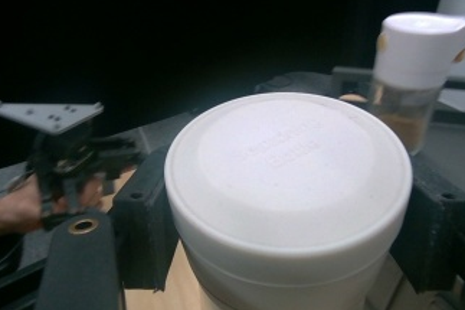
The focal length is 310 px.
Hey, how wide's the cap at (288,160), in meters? 0.058 meters
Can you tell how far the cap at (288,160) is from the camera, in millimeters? 81 millimeters
